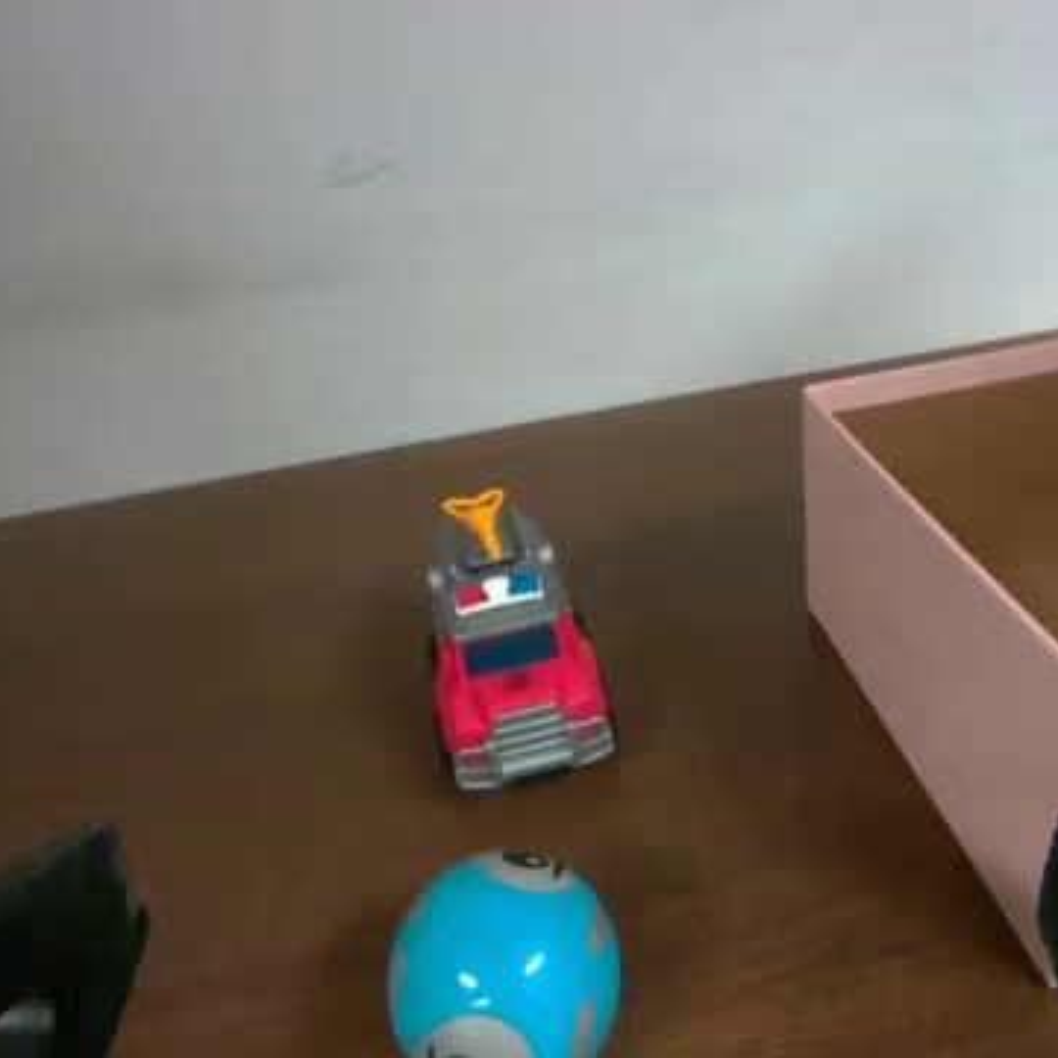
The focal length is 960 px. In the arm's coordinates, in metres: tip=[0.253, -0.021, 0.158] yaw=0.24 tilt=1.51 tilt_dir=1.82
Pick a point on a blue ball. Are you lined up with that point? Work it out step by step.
Blue ball: pixel (504, 956)
Going straight down, the gripper lands: below the picture
Offset right in the picture ≈ -0.037 m
Offset up in the picture ≈ 0.081 m
Picture right, in the arm's axes = (cos(yaw), sin(yaw)) = (cos(0.24), sin(0.24)) = (0.971, 0.238)
Picture up, in the arm's axes = (-sin(yaw), cos(yaw)) = (-0.238, 0.971)
Move = offset right · picture right + offset up · picture up = -0.037 · (0.971, 0.238) + 0.081 · (-0.238, 0.971) = (-0.055, 0.070) m
Target = tip + move = (0.253, -0.021) + (-0.055, 0.070) = (0.198, 0.049) m
Length of the move = √((-0.055)² + 0.070²) = 0.089 m
Lined up (within 0.02 m)? 0.089 ≥ 0.02, so no
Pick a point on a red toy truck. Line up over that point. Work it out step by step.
Red toy truck: pixel (515, 674)
Going straight down, the gripper lands: below the picture
Offset right in the picture ≈ -0.044 m
Offset up in the picture ≈ 0.201 m
Picture right, in the arm's axes = (cos(yaw), sin(yaw)) = (cos(0.24), sin(0.24)) = (0.971, 0.238)
Picture up, in the arm's axes = (-sin(yaw), cos(yaw)) = (-0.238, 0.971)
Move = offset right · picture right + offset up · picture up = -0.044 · (0.971, 0.238) + 0.201 · (-0.238, 0.971) = (-0.091, 0.185) m
Target = tip + move = (0.253, -0.021) + (-0.091, 0.185) = (0.162, 0.164) m
Length of the move = √((-0.091)² + 0.185²) = 0.206 m
Lined up before the move (within 0.02 m)? 0.206 ≥ 0.02, so no
